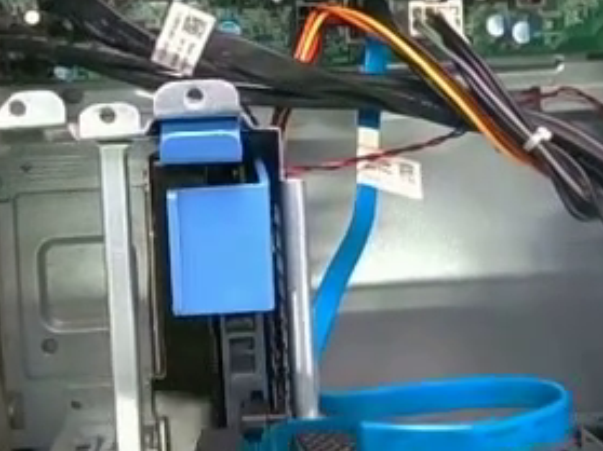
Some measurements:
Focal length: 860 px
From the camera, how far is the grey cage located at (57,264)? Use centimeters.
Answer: around 32.6 centimeters
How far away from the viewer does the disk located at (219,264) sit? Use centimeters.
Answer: around 17.7 centimeters
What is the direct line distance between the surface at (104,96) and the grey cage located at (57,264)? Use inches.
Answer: around 2.7 inches
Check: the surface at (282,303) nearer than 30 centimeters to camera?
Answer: yes
